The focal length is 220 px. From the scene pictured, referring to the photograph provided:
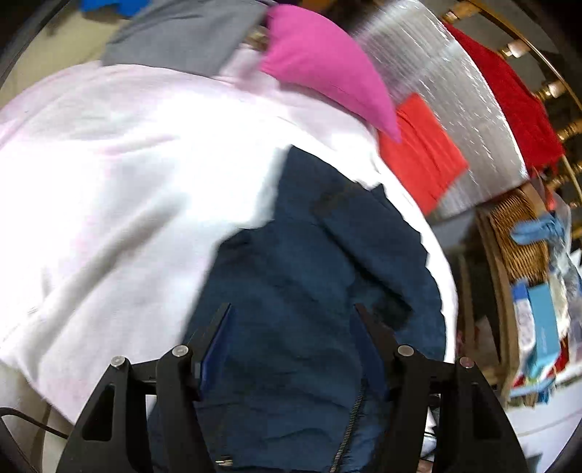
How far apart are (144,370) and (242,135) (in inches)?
12.77

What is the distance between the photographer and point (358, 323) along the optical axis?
9.9 centimetres

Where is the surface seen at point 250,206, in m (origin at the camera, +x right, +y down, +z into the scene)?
(-0.045, -0.049, 0.252)

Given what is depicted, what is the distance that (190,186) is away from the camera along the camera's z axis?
0.22m

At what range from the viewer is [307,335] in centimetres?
22.1

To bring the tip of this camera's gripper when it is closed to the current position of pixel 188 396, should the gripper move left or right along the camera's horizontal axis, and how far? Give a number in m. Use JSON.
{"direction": "left", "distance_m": 0.032}

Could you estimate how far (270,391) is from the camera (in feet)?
0.59

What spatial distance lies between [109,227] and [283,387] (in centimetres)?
22.4

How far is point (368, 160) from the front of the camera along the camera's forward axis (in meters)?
0.53

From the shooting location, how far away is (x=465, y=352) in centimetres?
65.8

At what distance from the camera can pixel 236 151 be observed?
276mm

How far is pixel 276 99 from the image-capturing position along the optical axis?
1.341 feet

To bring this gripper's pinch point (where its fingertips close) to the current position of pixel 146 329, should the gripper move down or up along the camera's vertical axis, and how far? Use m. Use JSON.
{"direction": "down", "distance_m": 0.032}

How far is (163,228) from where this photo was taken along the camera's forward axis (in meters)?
0.19

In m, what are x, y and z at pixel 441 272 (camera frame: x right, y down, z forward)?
(0.542, 0.083, 0.657)

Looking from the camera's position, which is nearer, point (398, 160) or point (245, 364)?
point (245, 364)

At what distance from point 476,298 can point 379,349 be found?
116.7cm

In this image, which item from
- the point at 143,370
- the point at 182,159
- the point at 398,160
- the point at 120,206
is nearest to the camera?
the point at 143,370

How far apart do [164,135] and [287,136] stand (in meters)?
0.23

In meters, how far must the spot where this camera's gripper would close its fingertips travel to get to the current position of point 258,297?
0.08

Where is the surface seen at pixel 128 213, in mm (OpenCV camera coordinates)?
(-154, -34, 170)

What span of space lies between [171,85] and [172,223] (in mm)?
276

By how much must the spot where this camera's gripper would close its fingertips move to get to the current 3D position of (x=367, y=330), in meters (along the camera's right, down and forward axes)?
(0.034, 0.001, -0.042)

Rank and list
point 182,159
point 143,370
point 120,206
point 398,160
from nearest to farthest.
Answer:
point 143,370, point 120,206, point 182,159, point 398,160

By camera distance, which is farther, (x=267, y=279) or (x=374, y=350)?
(x=267, y=279)

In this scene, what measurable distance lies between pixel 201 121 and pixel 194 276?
225mm

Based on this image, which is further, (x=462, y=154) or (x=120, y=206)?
(x=462, y=154)
